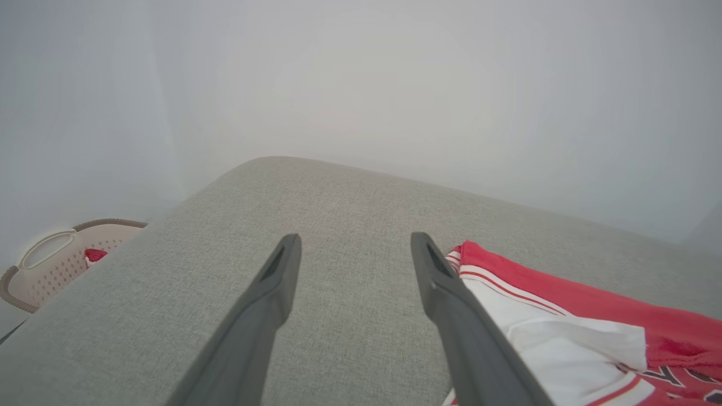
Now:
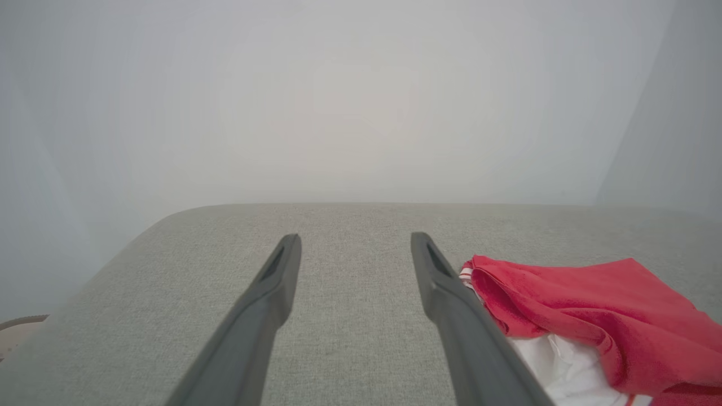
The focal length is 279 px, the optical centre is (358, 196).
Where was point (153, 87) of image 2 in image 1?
[261, 35]
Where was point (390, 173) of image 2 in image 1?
[467, 162]
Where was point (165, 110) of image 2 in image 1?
[268, 59]
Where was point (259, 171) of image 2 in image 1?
[339, 134]
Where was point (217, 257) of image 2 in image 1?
[304, 204]
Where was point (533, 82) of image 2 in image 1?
[655, 96]
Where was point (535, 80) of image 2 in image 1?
[658, 95]
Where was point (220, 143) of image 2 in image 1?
[310, 100]
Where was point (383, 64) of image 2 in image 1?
[492, 47]
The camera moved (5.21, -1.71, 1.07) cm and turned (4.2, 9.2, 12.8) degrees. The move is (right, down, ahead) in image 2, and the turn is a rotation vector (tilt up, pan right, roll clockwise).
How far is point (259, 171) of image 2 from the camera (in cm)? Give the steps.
In image 1: (339, 134)
Lens distortion: small
Without the rotation = (339, 134) rotated by (-4.2, -9.2, -12.8) degrees = (283, 164)
Shift in x = 283 - 259 = 24 px
Pixels from centre = 283 - 358 = -75 px
Depth = (focal length * move right - pixels from centre * move ahead) / shift = (279 * 5.21 - (-75) * 1.07) / 24 = (1453.59 - (-80.25)) / 24 = 1533.84 / 24 = 63.9 cm
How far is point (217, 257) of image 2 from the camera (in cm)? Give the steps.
In image 1: (304, 204)
Lens distortion: small
Without the rotation = (304, 204) rotated by (-4.2, -9.2, -12.8) degrees = (261, 243)
Shift in x = 261 - 217 = 44 px
Pixels from centre = 261 - 358 = -97 px
Depth = (focal length * move right - pixels from centre * move ahead) / shift = (279 * 5.21 - (-97) * 1.07) / 44 = (1453.59 - (-103.79)) / 44 = 1557.38 / 44 = 35.4 cm
